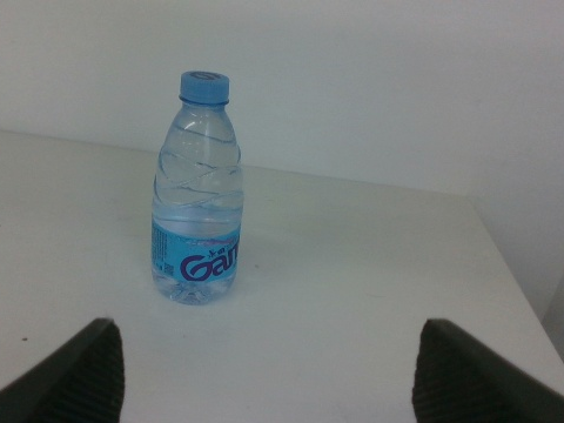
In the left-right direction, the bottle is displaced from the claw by 1.6 in left.
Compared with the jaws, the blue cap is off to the left.
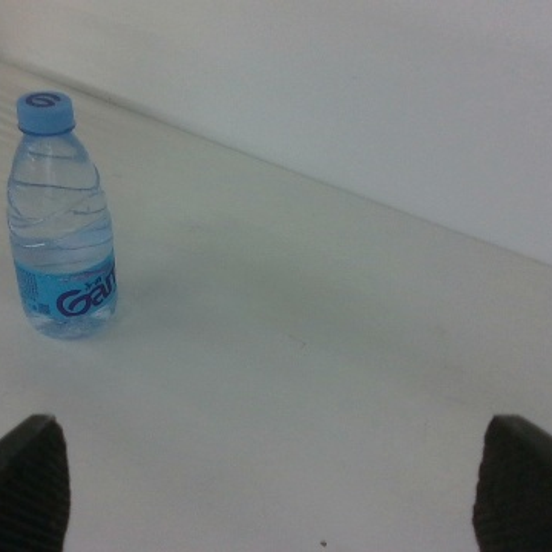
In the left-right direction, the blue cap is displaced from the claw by 4.7 in left.
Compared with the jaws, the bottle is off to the left.
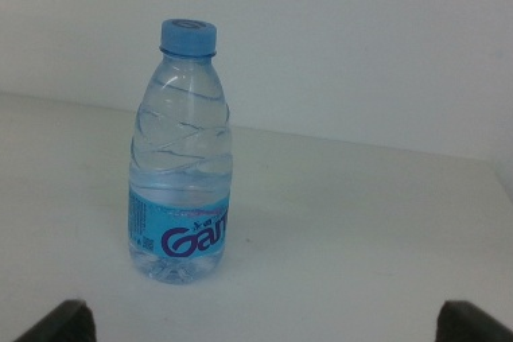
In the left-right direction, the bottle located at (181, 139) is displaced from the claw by 1.6 in left.
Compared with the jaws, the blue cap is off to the left.
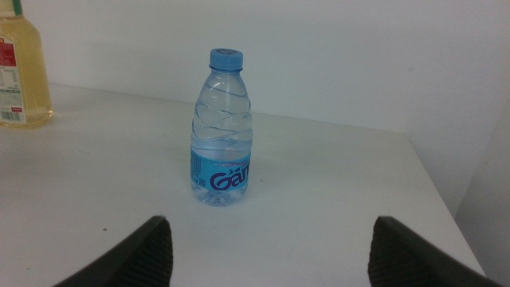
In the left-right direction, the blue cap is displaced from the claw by 1.4 in left.
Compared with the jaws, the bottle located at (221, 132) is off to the left.
